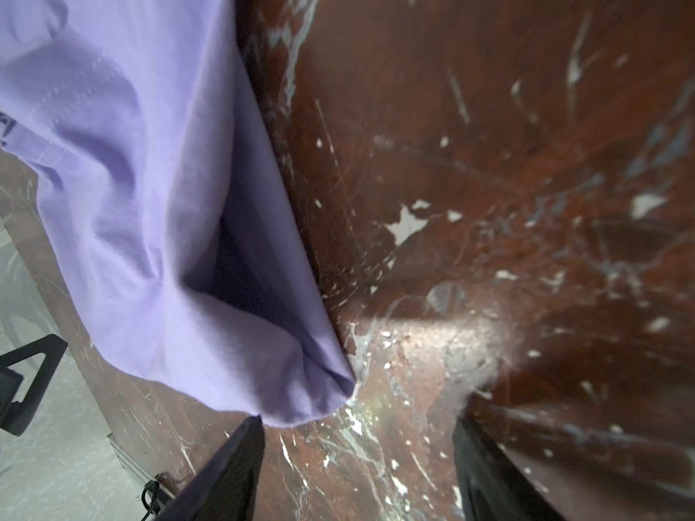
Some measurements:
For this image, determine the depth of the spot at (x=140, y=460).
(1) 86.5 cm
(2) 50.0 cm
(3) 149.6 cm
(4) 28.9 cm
2
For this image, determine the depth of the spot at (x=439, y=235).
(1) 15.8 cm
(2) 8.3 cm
2
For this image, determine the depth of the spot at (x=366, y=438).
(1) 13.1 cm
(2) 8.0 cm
1
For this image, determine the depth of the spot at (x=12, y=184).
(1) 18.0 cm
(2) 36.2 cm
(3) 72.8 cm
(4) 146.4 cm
2
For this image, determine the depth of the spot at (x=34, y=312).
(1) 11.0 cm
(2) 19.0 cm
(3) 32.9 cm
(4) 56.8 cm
4
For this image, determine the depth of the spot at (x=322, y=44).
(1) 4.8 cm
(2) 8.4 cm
2
